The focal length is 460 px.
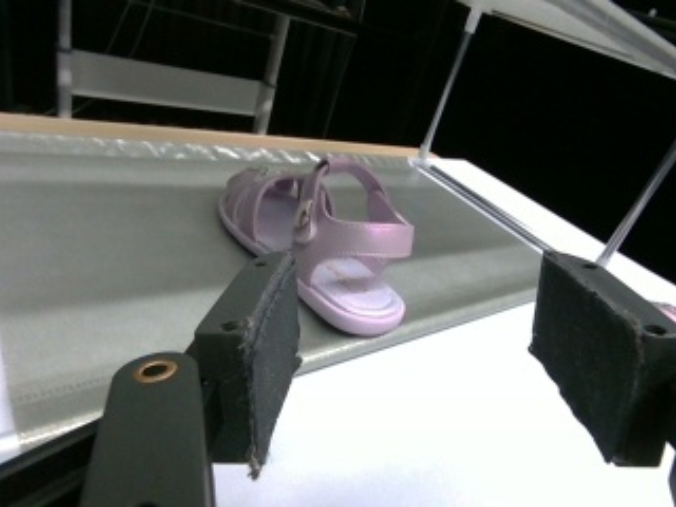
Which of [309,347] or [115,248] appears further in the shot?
[115,248]

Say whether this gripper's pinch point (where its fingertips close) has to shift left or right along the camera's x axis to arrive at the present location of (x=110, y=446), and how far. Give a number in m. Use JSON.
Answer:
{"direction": "left", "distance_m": 0.046}

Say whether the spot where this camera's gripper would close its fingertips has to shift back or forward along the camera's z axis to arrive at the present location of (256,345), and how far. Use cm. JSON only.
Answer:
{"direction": "back", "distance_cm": 3.8}

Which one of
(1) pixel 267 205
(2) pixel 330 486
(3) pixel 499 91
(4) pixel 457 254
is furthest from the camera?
(3) pixel 499 91

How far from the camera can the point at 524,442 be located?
0.227m

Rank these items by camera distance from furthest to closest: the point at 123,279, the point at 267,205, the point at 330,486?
the point at 267,205, the point at 123,279, the point at 330,486

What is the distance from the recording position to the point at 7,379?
0.187 metres

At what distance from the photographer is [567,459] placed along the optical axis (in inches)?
8.84

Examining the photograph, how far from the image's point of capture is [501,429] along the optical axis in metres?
0.231

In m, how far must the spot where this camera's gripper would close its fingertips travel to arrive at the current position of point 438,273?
0.243

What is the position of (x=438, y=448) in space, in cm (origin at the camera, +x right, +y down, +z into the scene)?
(4.7, 9.2, 21.1)

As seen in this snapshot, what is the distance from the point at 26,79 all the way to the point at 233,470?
182.4 centimetres

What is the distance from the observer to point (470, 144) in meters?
1.576

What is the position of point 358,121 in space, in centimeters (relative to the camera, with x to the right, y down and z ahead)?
(8.7, -54.3, 188.9)

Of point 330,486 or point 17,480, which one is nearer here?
point 17,480

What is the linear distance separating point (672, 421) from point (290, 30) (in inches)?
83.14

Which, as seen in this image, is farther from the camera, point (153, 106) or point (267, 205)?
point (153, 106)

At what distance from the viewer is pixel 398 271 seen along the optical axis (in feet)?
1.102

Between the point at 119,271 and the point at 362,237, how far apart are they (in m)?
0.132

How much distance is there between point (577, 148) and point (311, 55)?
3.844 ft

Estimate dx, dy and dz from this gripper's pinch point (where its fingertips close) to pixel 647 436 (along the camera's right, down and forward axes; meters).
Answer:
(0.030, 0.022, -0.043)

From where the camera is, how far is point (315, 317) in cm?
26.1

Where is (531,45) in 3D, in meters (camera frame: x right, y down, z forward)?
(0.596, -0.642, 1.360)

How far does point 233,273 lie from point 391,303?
9.6 centimetres

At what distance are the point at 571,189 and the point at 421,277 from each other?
1.152 metres

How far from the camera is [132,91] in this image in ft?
5.754

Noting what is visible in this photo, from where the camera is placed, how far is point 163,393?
63mm
